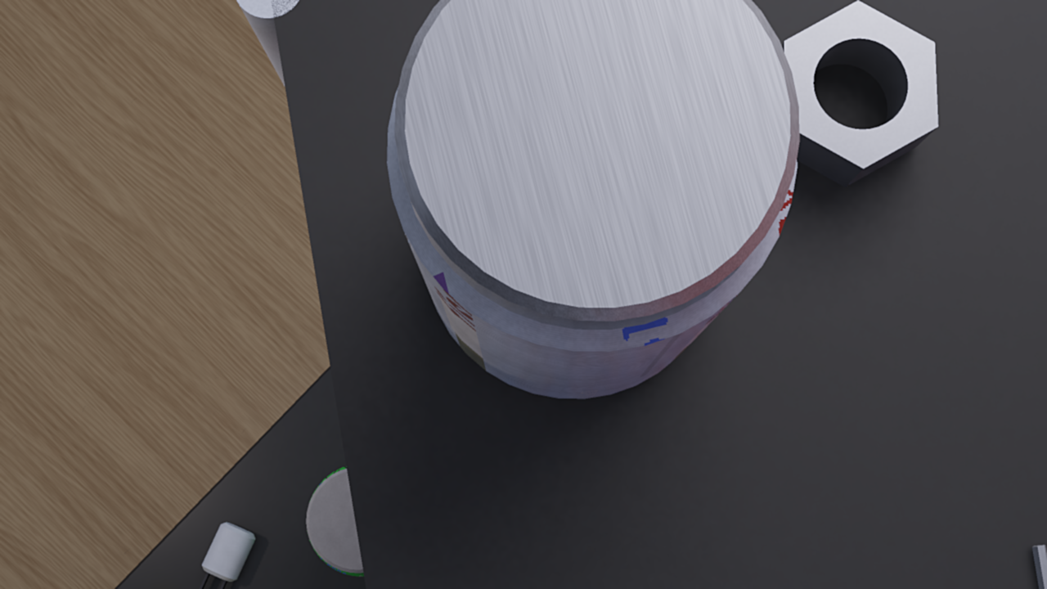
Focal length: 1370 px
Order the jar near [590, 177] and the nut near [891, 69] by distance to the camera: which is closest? The jar is closest.
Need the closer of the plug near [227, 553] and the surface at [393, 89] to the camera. Closer: the surface at [393, 89]
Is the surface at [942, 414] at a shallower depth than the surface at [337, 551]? Yes.
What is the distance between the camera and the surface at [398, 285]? Around 36.2 centimetres.
